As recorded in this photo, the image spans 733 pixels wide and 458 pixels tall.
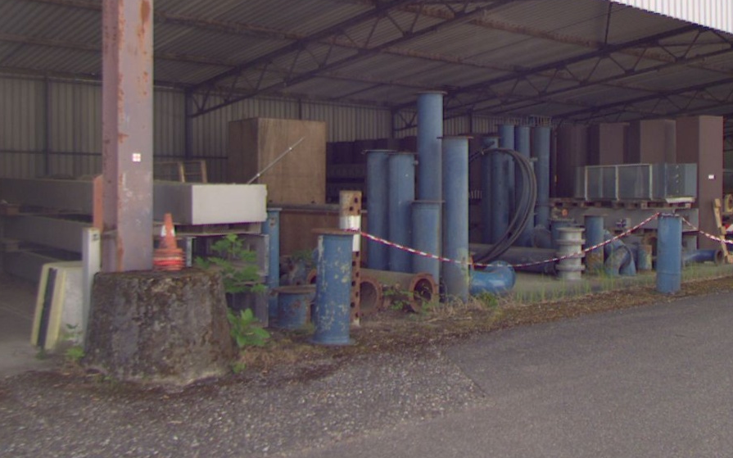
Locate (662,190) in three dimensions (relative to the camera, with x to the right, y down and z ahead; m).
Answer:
(5.23, -0.66, 14.14)

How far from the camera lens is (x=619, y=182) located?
15.0 meters

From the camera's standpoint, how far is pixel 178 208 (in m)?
7.77

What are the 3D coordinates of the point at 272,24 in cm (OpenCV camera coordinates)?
(-203, -427, 1746)

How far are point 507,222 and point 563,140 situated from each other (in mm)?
4129

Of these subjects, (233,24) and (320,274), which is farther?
(233,24)

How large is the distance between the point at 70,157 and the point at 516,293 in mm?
14293

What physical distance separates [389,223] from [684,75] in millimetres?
19546

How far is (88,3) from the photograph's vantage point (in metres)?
15.1

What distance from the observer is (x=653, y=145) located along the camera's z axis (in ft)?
52.1

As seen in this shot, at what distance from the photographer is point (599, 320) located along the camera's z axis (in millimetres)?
8516

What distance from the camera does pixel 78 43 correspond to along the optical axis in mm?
17743

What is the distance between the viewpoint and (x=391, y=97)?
26.6 meters

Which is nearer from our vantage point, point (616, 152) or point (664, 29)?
point (616, 152)

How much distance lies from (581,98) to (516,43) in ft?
31.6

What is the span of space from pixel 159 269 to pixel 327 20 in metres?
12.0

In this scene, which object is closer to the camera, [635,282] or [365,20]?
[635,282]

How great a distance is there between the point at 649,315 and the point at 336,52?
1314 centimetres

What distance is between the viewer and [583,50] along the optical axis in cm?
2164

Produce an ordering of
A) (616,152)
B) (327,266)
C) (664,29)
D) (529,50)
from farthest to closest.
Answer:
(529,50) > (664,29) > (616,152) > (327,266)

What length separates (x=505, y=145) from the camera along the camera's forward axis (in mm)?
14917

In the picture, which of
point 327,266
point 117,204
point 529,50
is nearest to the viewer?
point 117,204

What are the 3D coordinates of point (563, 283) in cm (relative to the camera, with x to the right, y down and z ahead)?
(267, 70, 1095)
